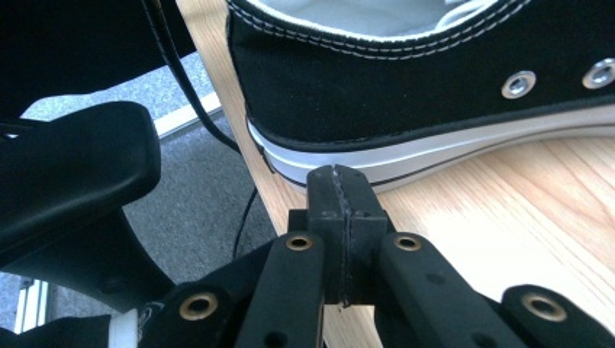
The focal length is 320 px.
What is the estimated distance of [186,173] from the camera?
3.338 ft

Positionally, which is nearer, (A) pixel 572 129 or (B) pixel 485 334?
(B) pixel 485 334

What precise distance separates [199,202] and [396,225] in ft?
2.976

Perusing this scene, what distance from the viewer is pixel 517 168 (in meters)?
0.118

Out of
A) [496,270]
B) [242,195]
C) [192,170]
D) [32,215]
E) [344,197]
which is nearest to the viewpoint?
[344,197]

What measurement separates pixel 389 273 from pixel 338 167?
0.137ft

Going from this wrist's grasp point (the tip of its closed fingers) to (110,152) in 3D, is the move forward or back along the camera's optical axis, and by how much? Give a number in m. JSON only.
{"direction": "forward", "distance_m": 0.079}

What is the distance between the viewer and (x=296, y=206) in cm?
13.0

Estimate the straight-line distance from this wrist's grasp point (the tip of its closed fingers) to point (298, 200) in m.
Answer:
0.023

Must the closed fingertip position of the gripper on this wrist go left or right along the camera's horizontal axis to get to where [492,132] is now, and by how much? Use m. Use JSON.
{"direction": "right", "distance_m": 0.053}

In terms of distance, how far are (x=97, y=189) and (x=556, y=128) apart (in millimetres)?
218

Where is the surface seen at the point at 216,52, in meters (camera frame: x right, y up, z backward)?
(-0.057, 0.077, -0.200)

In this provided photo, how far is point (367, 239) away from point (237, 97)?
0.125 meters

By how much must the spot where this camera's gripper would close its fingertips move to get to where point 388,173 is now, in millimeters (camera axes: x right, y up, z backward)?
(21, 7, -4)

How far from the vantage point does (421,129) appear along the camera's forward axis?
10.6 centimetres

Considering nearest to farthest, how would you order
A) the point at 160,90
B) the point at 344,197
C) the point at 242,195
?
the point at 344,197 → the point at 242,195 → the point at 160,90

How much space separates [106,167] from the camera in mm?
187

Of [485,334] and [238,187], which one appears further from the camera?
[238,187]

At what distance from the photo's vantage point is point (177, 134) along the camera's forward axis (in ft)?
3.666

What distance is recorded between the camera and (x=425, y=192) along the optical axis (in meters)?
0.121

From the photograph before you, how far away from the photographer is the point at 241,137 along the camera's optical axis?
0.516 ft

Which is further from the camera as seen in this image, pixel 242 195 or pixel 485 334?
pixel 242 195

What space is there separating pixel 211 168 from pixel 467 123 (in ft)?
3.185

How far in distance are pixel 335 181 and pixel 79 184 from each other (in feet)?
0.549

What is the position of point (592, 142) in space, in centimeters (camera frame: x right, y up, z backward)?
(10.7, 1.2, -11.8)

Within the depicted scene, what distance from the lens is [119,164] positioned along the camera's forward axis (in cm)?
18.7

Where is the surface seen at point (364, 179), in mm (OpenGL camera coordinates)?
(16, -2, -89)
